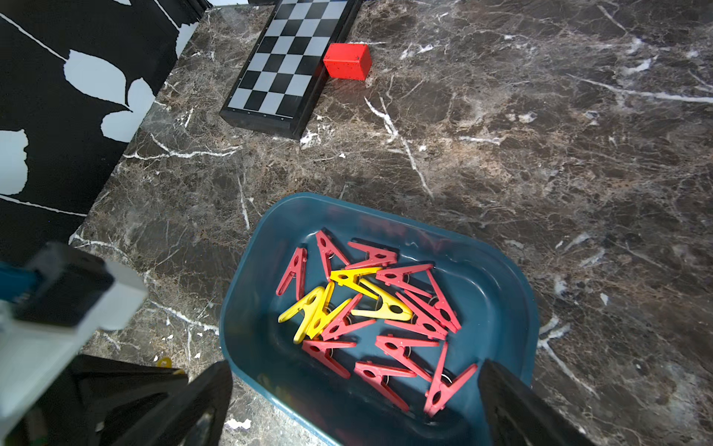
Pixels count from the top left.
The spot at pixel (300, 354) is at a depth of 258 millimetres.
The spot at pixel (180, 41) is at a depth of 582 millimetres.
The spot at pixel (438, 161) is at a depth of 285 millimetres.
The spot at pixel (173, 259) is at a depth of 366 millimetres.
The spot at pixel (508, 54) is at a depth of 296 millimetres.
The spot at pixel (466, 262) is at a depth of 231 millimetres.
